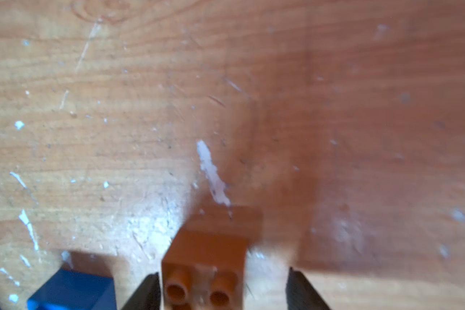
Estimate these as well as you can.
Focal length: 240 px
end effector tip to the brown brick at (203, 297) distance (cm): 1.0
